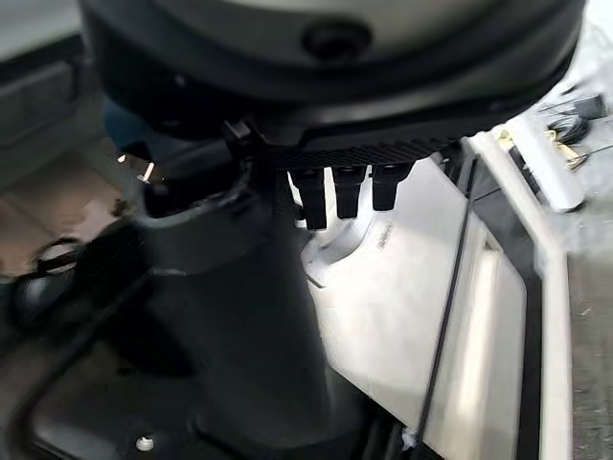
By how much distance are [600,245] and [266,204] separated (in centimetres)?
83.0

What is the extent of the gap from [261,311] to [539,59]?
71 mm

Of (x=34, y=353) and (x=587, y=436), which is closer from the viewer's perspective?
(x=34, y=353)

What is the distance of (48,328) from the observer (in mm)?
153

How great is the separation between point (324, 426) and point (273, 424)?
19mm

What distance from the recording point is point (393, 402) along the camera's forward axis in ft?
0.808

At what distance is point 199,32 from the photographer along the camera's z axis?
0.040 metres

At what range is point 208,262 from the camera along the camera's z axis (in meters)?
0.063

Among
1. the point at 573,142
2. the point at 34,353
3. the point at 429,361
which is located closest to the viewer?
the point at 34,353

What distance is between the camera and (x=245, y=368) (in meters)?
0.078

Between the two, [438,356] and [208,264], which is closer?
[208,264]

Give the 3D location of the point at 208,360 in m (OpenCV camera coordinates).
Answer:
(-0.026, 0.032, 0.076)

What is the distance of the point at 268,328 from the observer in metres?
0.074

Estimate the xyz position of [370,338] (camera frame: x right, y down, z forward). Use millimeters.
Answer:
(57, 89, 259)

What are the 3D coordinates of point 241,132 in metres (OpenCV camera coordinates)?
(-0.012, -0.020, 0.055)

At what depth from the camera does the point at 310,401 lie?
0.295ft

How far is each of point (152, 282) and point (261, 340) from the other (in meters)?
0.142

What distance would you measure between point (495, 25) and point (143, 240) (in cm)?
7.1

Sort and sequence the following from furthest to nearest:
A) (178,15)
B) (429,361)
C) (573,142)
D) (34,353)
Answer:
(573,142) > (429,361) > (34,353) > (178,15)

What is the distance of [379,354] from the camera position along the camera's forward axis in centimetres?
25.8

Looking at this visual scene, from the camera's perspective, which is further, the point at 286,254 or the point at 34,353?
the point at 34,353

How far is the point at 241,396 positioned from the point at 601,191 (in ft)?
3.128

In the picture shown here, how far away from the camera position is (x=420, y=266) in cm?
32.4
